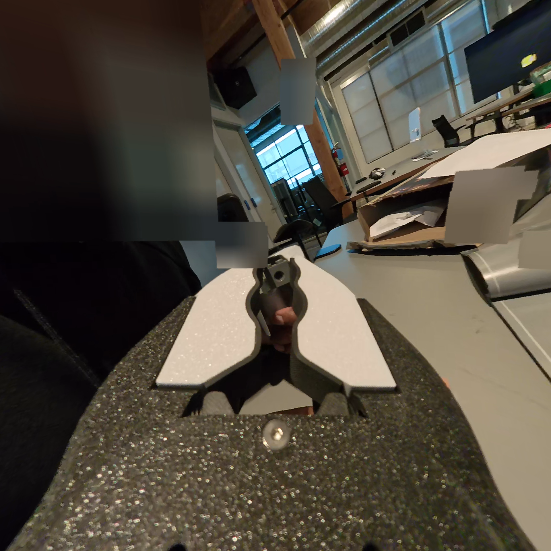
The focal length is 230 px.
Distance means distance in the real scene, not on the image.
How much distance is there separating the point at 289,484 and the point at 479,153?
1.739 feet

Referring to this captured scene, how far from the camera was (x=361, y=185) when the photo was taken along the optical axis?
7.354 feet

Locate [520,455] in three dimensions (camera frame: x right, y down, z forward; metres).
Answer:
(0.128, 0.094, 0.121)

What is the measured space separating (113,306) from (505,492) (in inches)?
12.52

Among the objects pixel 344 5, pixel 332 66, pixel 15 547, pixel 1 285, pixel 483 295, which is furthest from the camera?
pixel 332 66

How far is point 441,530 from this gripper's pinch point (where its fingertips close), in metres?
0.12

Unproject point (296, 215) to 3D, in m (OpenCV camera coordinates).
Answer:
(0.179, -0.500, 1.933)

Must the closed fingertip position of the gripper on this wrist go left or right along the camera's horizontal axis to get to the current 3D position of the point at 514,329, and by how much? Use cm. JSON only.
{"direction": "right", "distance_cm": 18.4}

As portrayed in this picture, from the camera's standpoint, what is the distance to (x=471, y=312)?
21.9 cm

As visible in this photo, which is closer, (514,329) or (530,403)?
(530,403)

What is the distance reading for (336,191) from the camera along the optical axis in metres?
2.91

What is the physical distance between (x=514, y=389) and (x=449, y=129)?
15.207 ft

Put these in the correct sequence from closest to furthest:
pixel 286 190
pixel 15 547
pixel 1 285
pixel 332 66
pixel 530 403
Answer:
pixel 15 547 < pixel 530 403 < pixel 1 285 < pixel 286 190 < pixel 332 66

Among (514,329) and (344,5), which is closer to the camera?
(514,329)

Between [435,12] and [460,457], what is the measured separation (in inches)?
289.80

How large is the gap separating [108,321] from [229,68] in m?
4.96

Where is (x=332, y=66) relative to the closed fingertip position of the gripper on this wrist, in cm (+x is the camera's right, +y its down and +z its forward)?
(109.0, -397.4, 425.5)

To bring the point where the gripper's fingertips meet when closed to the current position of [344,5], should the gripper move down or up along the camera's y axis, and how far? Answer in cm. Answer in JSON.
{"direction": "up", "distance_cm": 390.0}

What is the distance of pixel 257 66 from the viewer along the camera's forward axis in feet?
12.55

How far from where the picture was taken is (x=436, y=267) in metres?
0.31

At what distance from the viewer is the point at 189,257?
2.06 meters

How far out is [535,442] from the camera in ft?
0.40

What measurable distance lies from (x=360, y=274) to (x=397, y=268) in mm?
58

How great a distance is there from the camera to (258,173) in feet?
14.38

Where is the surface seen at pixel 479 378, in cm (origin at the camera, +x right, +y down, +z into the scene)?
(14.5, 7.3, 16.4)

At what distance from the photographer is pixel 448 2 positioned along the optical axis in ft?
14.09

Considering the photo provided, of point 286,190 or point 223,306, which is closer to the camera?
point 223,306
